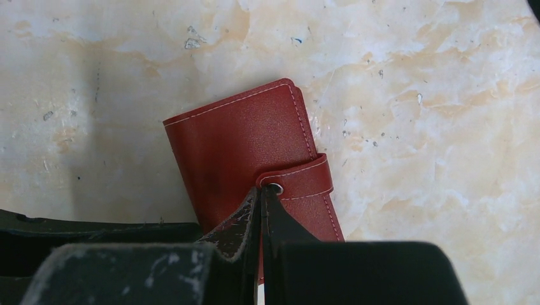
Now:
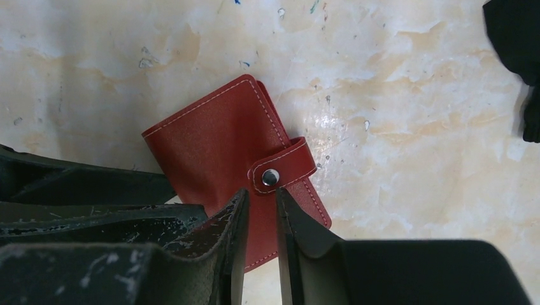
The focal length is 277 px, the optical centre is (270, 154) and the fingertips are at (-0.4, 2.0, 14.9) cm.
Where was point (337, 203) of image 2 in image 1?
[394, 182]
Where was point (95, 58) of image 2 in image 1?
[136, 41]
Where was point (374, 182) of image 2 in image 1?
[429, 157]
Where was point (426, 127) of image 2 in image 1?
[476, 97]
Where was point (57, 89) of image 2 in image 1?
[94, 77]
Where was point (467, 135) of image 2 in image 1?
[515, 102]
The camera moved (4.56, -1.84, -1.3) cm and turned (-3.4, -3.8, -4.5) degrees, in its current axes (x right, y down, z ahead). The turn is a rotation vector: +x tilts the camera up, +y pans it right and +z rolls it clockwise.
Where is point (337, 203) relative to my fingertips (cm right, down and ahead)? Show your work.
Same point in image 1: (394, 182)
Lens distortion: small
Corrected for the turn = (394, 182) rotated by (3.4, 3.8, 4.5) degrees = (414, 177)
Parallax in x = 414 - 337 = 77 px
Pixels from centre = 414 - 270 = 144 px
Depth = (focal length × move right - pixels from centre × move ahead) / parallax = (277 × 4.56 - 144 × (-1.3)) / 77 = (1263.12 - (-187.2)) / 77 = 1450.32 / 77 = 18.8 cm
Right of the camera = (x - centre x) × depth / focal length = (337 - 270) × 18.8 / 277 = 4.5 cm
Down from the camera = (y - centre y) × depth / focal length = (203 - 154) × 18.8 / 277 = 3.3 cm
Offset = (right, down, depth) - fingertips = (4.5, 3.3, 18.8) - (-0.4, 2.0, 14.9) = (4.9, 1.3, 3.9) cm
Would closing now pinch that exact spot? no
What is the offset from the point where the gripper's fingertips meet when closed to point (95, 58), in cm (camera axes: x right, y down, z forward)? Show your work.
Same point in image 1: (136, 41)
Lens distortion: small
Corrected for the turn = (136, 41) rotated by (3.4, 3.8, 4.5) degrees = (164, 15)
Parallax in x = 164 - 95 = 69 px
Pixels from centre = 164 - 270 = -106 px
Depth = (focal length × move right - pixels from centre × move ahead) / parallax = (277 × 4.56 - (-106) × (-1.3)) / 69 = (1263.12 - 137.8) / 69 = 1125.32 / 69 = 16.3 cm
Right of the camera ≈ -10.5 cm
Down from the camera ≈ -5.7 cm
Offset = (right, down, depth) - fingertips = (-10.5, -5.7, 16.3) - (-0.4, 2.0, 14.9) = (-10.1, -7.7, 1.4) cm
Would closing now pinch that exact spot? no
